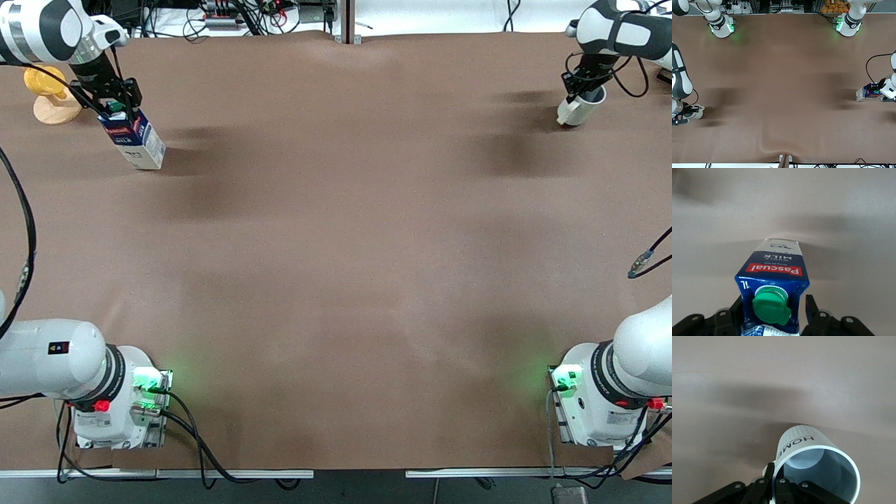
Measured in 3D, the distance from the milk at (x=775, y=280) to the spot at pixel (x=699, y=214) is 27.1 cm.
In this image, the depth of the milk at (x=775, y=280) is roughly 12.2 cm.
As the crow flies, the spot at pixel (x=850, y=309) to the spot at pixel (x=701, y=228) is 42.0 cm.
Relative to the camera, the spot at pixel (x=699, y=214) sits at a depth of 29.5 cm.
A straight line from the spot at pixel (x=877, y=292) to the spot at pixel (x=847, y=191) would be 25.6 cm long.
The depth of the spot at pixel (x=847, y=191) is 27.5 cm.
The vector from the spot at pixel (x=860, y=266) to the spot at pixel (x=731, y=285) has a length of 32.2 cm.
